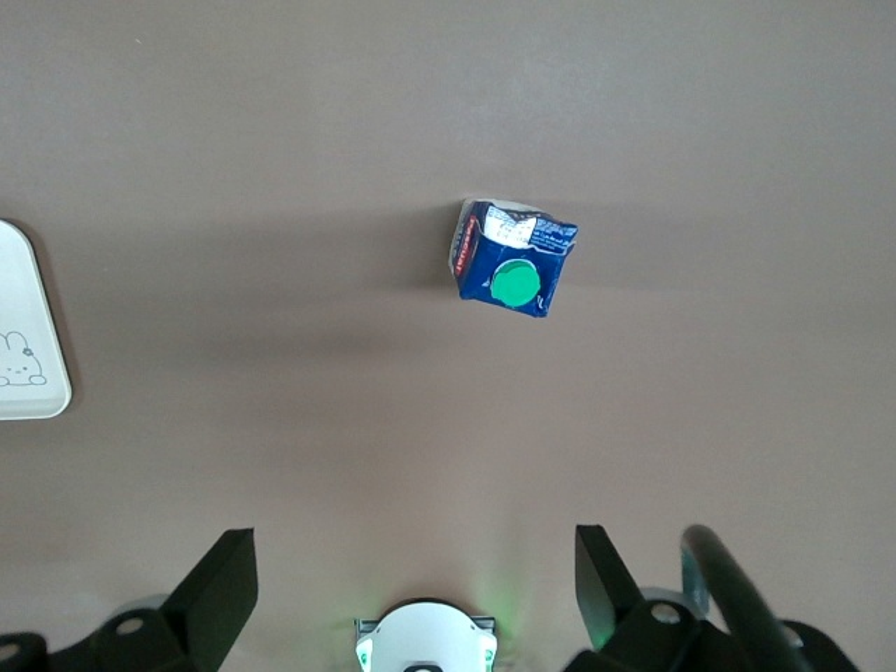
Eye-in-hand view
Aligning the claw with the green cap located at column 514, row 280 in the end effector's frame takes 56 mm right and 74 mm up.
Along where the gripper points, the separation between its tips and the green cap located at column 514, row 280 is 217 mm.
